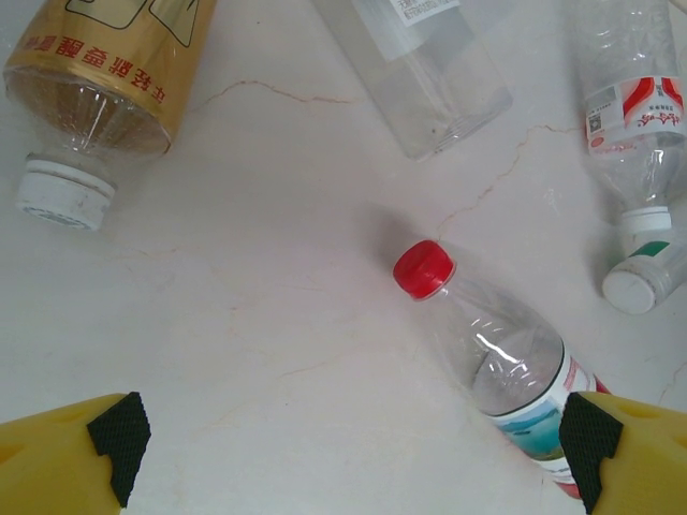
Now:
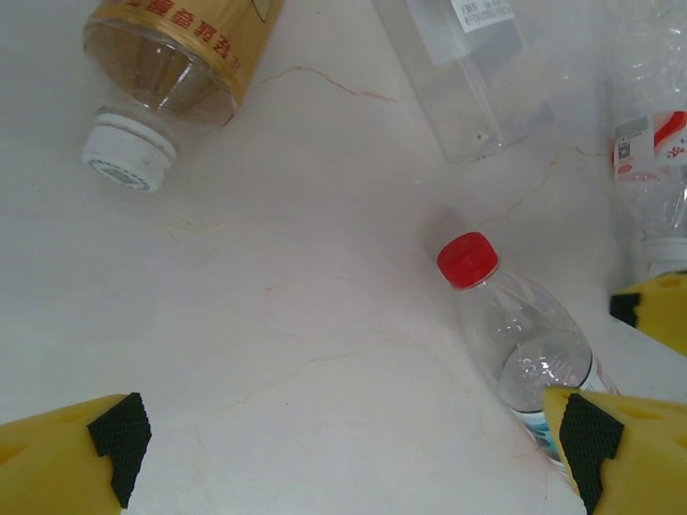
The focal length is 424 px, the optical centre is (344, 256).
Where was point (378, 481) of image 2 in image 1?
[365, 485]
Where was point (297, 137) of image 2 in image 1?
[248, 153]
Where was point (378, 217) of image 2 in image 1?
[340, 222]
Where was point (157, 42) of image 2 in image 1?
[72, 84]
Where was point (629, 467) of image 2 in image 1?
on the gripper
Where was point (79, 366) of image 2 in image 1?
[46, 408]
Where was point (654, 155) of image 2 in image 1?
[624, 125]
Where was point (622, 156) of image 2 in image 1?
[593, 128]
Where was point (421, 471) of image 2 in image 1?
[409, 471]
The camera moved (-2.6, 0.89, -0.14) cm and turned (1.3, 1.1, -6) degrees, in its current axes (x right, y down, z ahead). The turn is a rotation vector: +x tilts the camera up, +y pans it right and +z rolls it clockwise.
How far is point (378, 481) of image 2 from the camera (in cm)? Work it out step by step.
In image 1: (365, 485)
Lens distortion: small
Without the rotation = (365, 485) rotated by (-1.3, -1.1, 6) degrees = (332, 498)
Disparity in x = 332 - 378 = -46 px
Pixels from centre = 332 - 344 = -12 px
Depth = (focal length * move right - pixels from centre * move ahead) / disparity = (424 * (-2.6) - (-12) * (-0.14)) / (-46) = (-1102.4 - 1.68) / (-46) = -1104.08 / (-46) = 24.0 cm
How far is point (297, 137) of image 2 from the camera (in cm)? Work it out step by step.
In image 1: (248, 153)
Lens distortion: small
Without the rotation = (248, 153) rotated by (-1.3, -1.1, 6) degrees = (251, 153)
Disparity in x = 251 - 297 = -46 px
Pixels from centre = 251 - 344 = -93 px
Depth = (focal length * move right - pixels from centre * move ahead) / disparity = (424 * (-2.6) - (-93) * (-0.14)) / (-46) = (-1102.4 - 13.02) / (-46) = -1115.42 / (-46) = 24.2 cm
